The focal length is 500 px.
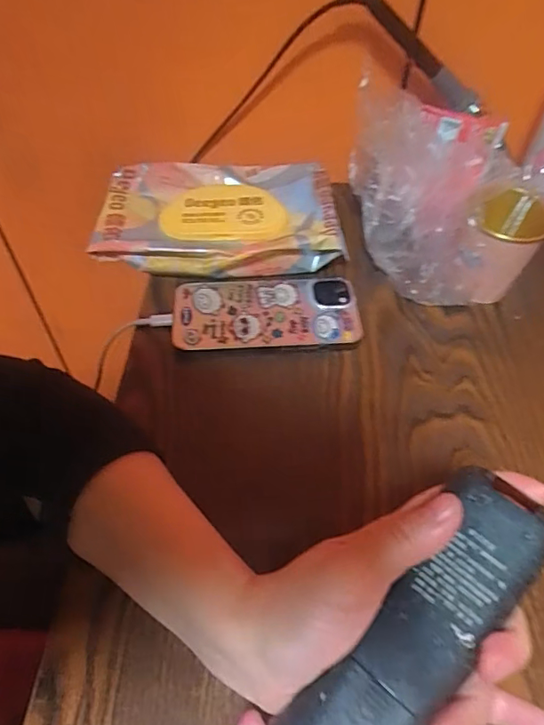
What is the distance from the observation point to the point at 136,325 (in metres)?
0.404

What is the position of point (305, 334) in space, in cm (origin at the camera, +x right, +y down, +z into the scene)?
(2.6, -2.2, 39.4)

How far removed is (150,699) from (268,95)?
47.0 centimetres

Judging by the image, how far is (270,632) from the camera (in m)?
0.192

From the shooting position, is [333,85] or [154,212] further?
[333,85]

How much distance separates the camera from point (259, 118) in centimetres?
50.0

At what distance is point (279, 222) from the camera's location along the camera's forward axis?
1.438ft

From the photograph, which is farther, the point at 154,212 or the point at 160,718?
the point at 154,212

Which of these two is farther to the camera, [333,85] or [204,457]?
[333,85]

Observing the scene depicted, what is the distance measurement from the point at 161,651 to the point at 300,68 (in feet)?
1.578

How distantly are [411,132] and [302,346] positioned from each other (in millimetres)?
189

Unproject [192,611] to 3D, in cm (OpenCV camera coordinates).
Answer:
(-3.4, 10.6, 21.3)

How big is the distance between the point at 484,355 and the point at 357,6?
0.289m

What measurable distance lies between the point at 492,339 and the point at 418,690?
0.289m

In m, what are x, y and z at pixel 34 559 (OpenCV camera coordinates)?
(-0.262, 0.217, 0.554)

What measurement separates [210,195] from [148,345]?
158mm

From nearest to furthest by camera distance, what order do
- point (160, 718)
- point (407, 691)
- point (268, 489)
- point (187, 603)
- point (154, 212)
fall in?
point (407, 691), point (187, 603), point (160, 718), point (268, 489), point (154, 212)

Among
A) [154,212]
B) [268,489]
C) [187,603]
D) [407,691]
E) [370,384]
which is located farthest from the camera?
[154,212]

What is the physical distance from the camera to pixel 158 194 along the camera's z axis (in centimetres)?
46.6

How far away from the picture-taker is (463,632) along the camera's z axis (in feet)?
0.611

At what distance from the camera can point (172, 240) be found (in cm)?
42.8

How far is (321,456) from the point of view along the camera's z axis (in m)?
0.341

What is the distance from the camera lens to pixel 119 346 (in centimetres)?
40.1
